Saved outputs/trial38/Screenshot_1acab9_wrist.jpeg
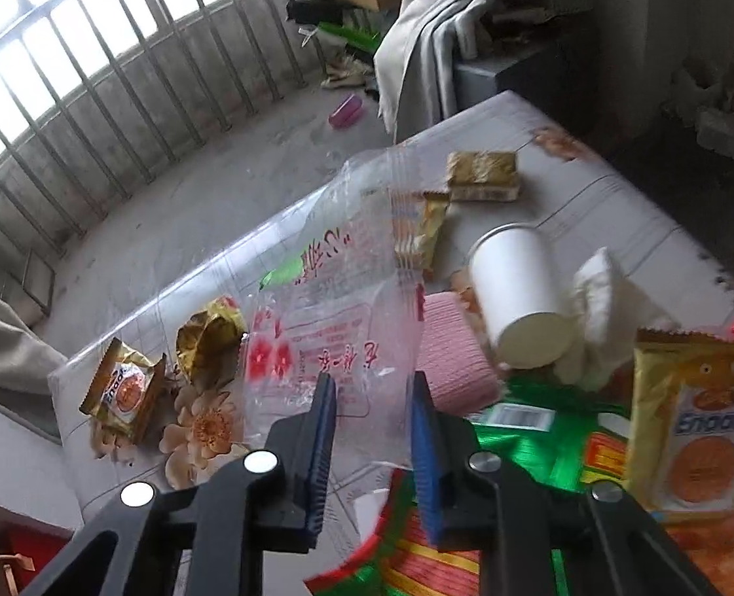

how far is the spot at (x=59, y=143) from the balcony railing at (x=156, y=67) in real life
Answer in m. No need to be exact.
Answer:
About 0.6 m.
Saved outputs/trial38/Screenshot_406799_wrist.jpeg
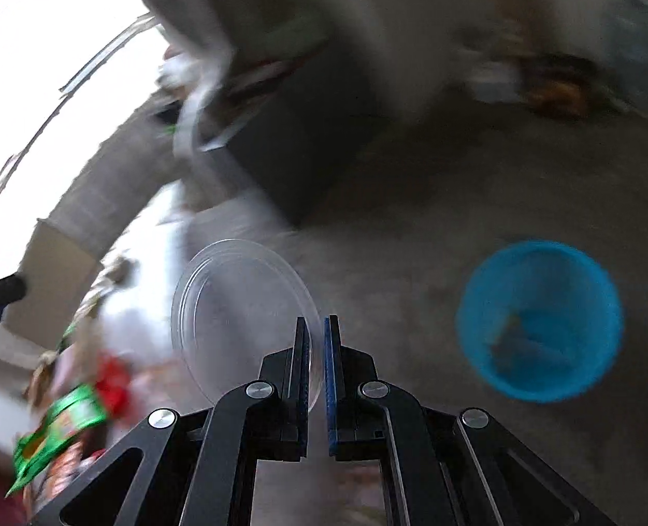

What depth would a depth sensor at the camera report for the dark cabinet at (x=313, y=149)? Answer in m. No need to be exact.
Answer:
About 1.0 m.
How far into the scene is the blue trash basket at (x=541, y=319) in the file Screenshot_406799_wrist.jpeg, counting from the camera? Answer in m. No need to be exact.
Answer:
About 0.5 m.
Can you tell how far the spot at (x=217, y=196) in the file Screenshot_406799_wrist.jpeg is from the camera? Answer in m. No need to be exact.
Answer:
About 1.1 m.
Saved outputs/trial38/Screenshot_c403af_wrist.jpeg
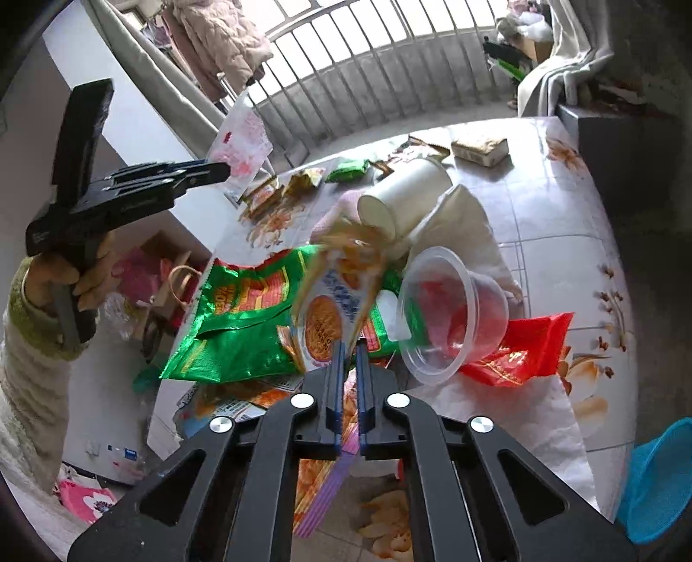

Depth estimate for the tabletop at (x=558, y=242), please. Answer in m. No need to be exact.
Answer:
About 0.2 m.
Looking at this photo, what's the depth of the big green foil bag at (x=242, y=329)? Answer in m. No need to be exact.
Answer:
About 0.2 m.
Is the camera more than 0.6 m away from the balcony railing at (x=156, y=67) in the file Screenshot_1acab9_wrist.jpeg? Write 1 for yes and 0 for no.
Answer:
1
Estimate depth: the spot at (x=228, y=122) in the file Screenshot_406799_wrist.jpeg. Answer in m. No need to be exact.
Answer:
About 0.9 m.
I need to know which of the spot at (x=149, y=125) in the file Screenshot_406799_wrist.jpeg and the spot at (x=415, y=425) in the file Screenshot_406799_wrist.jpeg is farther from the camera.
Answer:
The spot at (x=149, y=125) in the file Screenshot_406799_wrist.jpeg.
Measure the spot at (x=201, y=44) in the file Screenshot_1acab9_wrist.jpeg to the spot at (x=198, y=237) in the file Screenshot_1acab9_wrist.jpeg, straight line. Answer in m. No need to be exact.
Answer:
About 1.0 m.
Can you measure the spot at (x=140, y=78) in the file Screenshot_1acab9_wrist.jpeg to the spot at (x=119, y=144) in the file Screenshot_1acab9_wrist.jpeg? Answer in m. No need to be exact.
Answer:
About 0.3 m.
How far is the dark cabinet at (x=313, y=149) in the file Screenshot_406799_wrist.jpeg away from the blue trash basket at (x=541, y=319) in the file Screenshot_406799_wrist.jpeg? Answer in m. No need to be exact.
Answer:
About 0.8 m.
